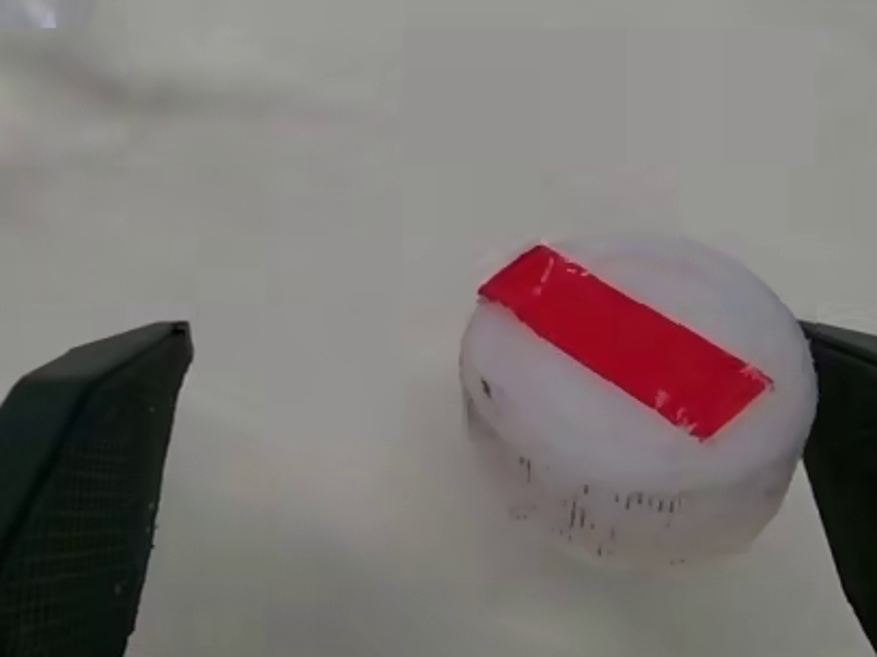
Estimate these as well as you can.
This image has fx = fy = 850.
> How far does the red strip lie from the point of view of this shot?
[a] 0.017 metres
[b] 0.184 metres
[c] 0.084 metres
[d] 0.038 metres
c
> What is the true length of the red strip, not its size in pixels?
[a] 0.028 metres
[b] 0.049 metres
a
